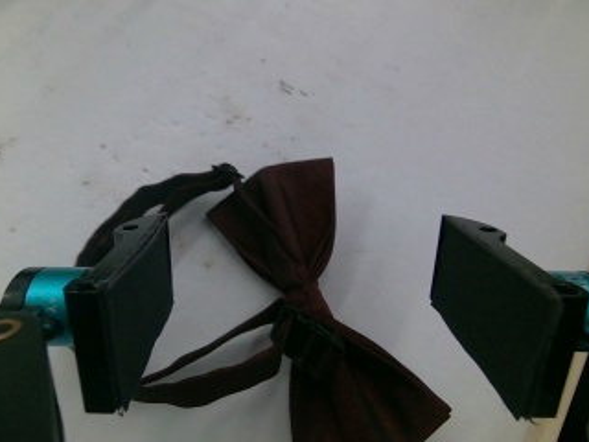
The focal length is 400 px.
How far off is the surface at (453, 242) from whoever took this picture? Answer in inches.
3.9
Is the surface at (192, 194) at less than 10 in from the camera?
Yes
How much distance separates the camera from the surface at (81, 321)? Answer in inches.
2.6
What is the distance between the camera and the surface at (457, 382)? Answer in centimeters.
16.5
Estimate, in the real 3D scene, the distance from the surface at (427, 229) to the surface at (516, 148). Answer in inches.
2.6
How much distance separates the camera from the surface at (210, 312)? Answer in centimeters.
16.5
